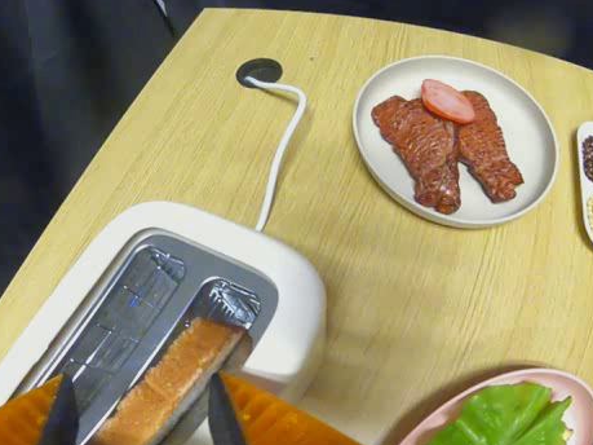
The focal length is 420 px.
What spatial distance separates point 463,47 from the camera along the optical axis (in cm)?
47.6

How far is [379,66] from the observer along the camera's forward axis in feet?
1.558

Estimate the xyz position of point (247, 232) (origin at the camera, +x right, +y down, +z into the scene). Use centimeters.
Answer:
(-2.2, 0.5, 19.5)

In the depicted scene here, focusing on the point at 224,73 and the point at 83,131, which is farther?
the point at 83,131

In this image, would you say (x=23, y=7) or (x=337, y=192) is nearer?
(x=337, y=192)

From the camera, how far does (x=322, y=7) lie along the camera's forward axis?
711mm

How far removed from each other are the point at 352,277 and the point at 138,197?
23.9cm

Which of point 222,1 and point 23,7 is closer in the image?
point 23,7

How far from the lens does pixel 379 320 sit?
33.5cm

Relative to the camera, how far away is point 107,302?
0.185 metres

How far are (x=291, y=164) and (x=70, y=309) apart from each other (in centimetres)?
28.1

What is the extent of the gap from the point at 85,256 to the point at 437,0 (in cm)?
64.9

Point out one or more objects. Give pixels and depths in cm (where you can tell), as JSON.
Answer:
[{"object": "pink plate", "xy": [583, 406]}, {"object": "cord", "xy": [280, 153]}, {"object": "toaster", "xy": [209, 296], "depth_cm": 18.1}, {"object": "light wood table", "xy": [415, 309], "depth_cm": 33.5}, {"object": "greens", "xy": [504, 436]}, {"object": "bread slice", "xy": [159, 406], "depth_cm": 14.1}]

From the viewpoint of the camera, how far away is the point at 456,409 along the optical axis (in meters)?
0.268

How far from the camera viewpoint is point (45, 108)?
29.22 inches

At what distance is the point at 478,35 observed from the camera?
569mm

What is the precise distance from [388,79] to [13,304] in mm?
488

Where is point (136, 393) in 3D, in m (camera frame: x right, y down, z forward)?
(-0.057, 0.078, 0.145)
